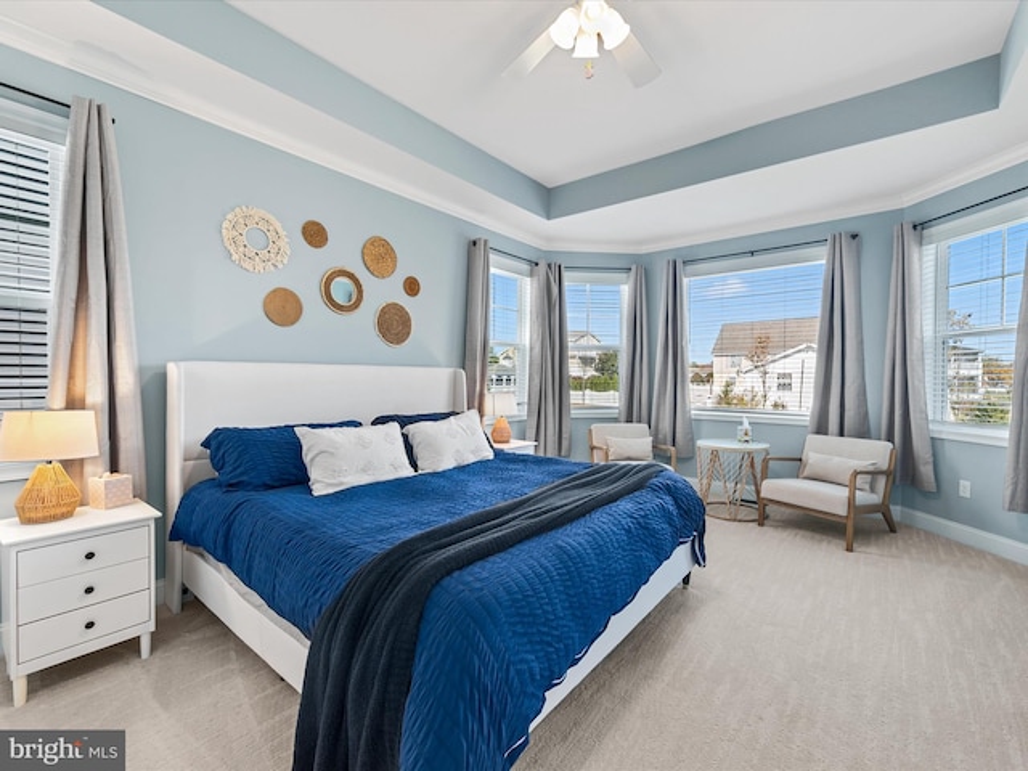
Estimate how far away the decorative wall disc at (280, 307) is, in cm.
321.9
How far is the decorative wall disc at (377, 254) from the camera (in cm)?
378.5
